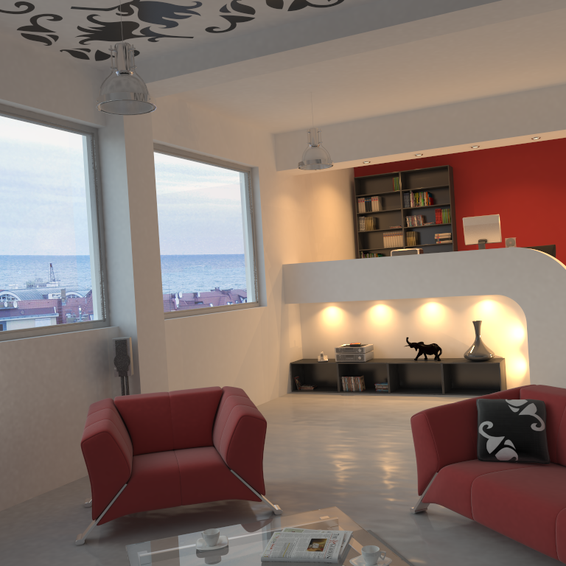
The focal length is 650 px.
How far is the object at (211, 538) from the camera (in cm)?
307.1
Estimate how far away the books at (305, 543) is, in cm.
297.4
